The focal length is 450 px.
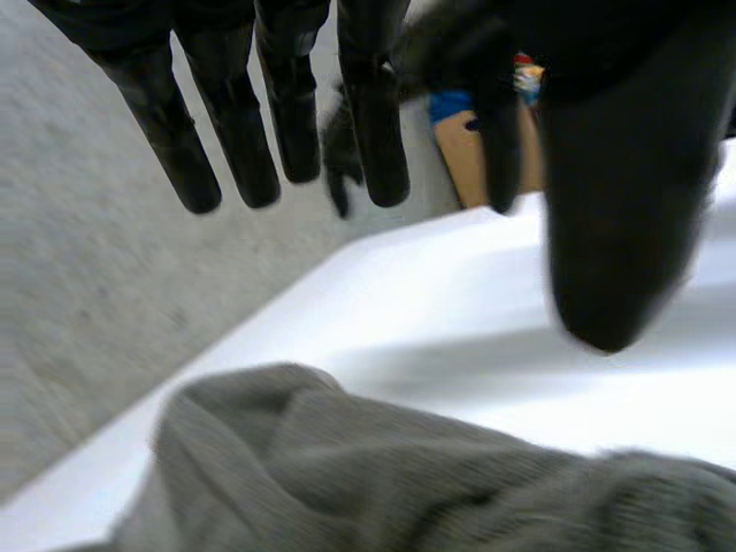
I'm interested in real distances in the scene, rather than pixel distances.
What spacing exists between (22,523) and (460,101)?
4.263ft

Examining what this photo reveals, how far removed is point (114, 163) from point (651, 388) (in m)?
0.750

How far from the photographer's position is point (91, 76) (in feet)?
2.261

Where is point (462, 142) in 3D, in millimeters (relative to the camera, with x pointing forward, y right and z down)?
(1332, 277, -408)

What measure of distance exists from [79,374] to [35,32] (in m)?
0.492

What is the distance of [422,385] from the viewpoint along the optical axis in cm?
37.2

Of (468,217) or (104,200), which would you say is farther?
(468,217)

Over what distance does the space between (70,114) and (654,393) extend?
2.596 feet

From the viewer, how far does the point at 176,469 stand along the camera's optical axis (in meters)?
0.324

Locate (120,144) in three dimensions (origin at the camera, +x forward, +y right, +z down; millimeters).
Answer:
(708, -393, -214)

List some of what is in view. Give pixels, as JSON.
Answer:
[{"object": "towel", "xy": [380, 472]}]

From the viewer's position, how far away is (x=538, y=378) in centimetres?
31.7

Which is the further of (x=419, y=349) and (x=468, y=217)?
(x=468, y=217)

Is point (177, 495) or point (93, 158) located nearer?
point (177, 495)

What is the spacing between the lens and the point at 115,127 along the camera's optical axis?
27.79 inches

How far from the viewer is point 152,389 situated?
691 mm

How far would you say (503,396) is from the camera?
1.041 feet

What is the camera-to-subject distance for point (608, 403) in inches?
10.58
